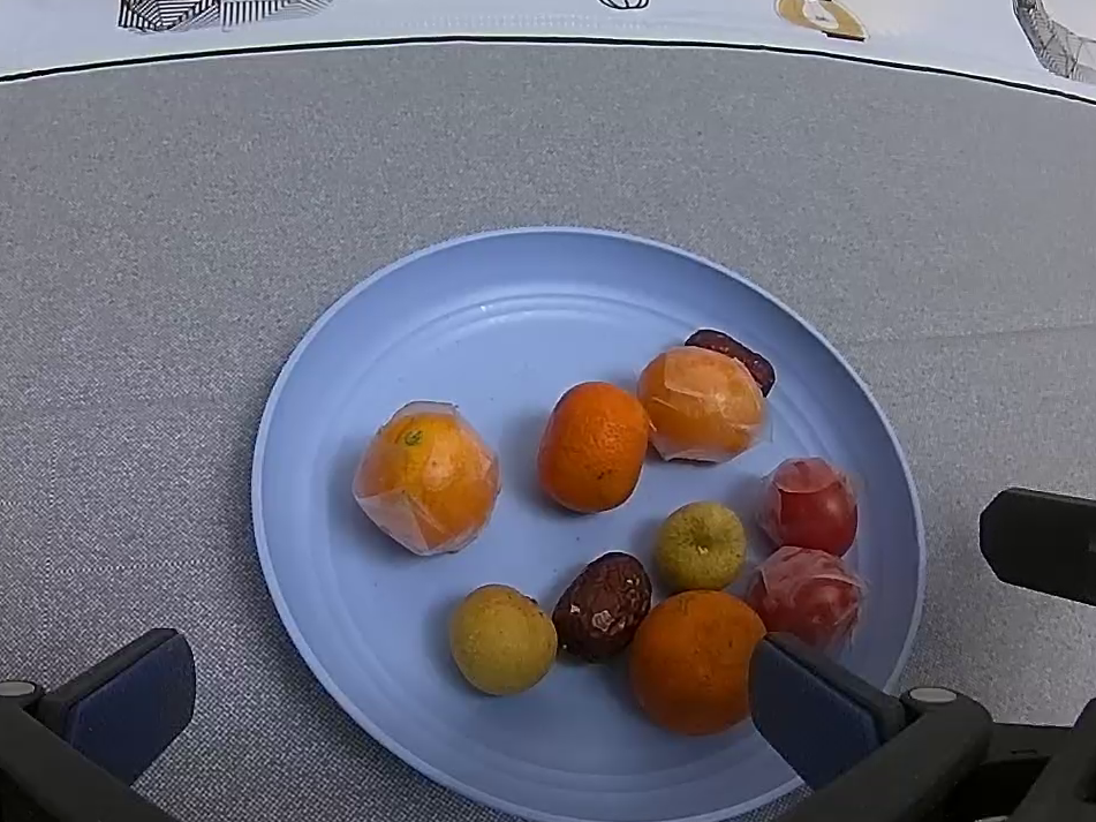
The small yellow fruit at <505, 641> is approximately 2.8 cm in width.
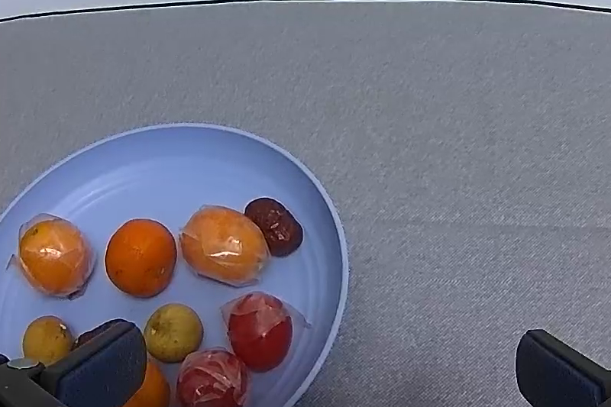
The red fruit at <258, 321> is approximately 2.7 cm in width.
